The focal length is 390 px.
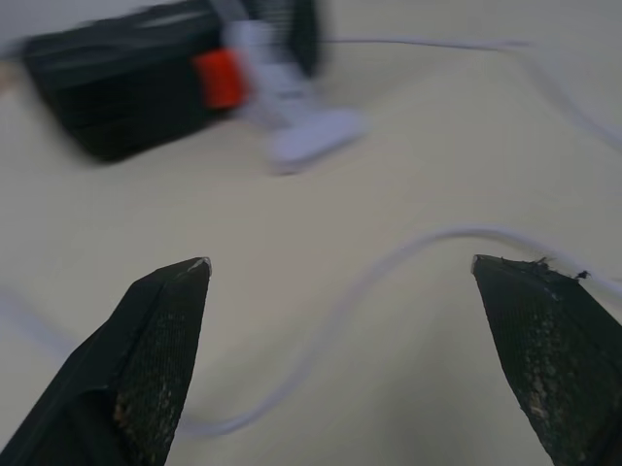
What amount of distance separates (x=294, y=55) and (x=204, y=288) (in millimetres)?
229

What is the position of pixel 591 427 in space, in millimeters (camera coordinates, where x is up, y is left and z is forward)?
(-31, -46, 61)

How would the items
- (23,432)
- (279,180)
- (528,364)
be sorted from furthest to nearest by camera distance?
(279,180)
(528,364)
(23,432)

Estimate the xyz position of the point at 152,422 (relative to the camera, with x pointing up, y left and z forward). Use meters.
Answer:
(-0.033, 0.028, 0.067)

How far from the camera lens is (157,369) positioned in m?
0.069

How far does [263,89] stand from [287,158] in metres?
0.056

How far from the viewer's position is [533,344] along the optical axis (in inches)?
2.96

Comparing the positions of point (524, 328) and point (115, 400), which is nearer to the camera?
point (115, 400)

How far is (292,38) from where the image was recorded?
269mm

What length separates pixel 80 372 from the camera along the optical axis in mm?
59

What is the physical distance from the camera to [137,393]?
6.2 centimetres

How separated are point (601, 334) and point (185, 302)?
7.8 centimetres

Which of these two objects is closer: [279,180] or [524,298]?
[524,298]

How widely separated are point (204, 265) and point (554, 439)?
0.083 meters

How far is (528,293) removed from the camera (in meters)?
0.077

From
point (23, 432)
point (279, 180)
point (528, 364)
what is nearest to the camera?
point (23, 432)

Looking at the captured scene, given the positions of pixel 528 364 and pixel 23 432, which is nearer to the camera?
pixel 23 432

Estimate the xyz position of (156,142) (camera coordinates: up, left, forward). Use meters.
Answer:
(0.068, 0.114, 0.281)

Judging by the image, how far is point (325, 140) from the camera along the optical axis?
264 mm

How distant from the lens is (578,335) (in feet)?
0.207

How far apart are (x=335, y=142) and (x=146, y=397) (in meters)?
0.225

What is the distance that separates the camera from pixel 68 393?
56 mm

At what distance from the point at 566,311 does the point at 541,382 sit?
1.6 cm
